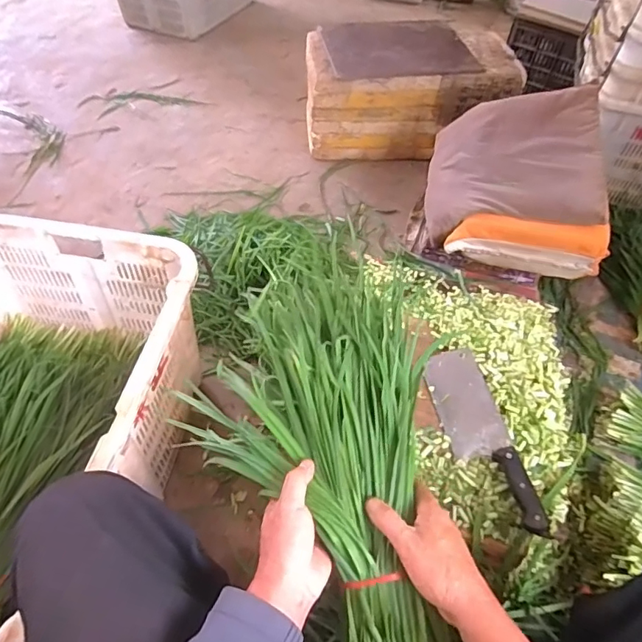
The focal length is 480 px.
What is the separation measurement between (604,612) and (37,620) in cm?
52.3

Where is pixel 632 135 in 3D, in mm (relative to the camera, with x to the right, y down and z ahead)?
(789, -470, 1216)

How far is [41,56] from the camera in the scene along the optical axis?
6.989 feet

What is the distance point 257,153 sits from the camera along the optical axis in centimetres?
161.3

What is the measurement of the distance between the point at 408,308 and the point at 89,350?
65.5 cm

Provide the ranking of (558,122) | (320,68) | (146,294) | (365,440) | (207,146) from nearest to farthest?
1. (365,440)
2. (146,294)
3. (558,122)
4. (320,68)
5. (207,146)

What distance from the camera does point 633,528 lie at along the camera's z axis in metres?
0.762

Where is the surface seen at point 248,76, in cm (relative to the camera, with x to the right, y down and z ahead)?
(-30.0, -101.2, 198.6)

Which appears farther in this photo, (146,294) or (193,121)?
(193,121)

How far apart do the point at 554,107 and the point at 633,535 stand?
0.913m

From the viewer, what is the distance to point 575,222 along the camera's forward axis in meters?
0.973

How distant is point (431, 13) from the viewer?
8.049 feet

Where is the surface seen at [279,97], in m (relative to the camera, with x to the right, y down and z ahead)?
(-0.161, -0.867, 1.864)

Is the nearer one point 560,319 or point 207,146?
point 560,319

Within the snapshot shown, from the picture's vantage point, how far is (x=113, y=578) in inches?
16.83

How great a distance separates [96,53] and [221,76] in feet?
2.036

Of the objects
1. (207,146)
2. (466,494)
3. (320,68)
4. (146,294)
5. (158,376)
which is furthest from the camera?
(207,146)

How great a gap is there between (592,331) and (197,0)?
6.616 ft

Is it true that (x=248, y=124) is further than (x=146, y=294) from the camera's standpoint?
Yes

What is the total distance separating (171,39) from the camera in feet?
7.235

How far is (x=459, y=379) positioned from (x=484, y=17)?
2403 millimetres

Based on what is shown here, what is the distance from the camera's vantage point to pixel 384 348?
56.6 centimetres

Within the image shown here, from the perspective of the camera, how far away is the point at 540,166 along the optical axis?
3.360 ft
